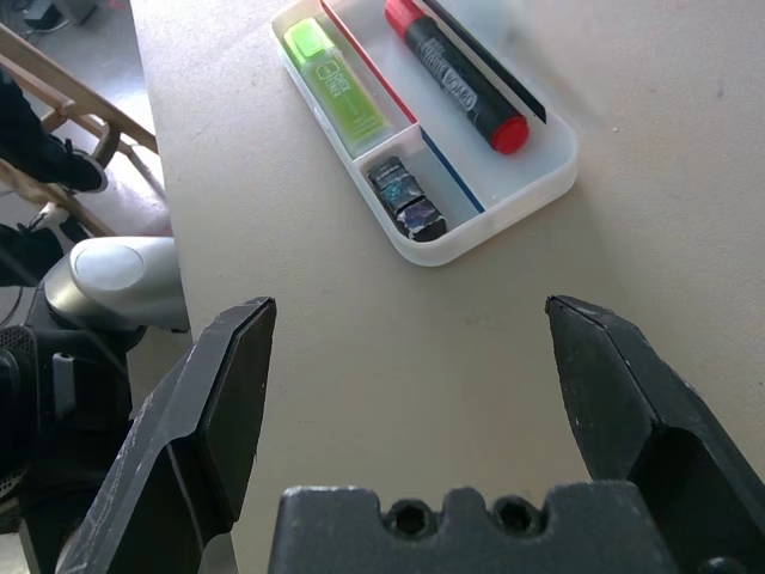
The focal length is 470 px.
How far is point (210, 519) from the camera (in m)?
0.085
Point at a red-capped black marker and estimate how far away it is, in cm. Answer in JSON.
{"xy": [493, 114], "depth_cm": 20.9}
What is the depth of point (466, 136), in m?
0.223
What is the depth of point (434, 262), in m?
0.202
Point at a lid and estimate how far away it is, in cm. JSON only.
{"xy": [306, 41], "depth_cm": 27.1}
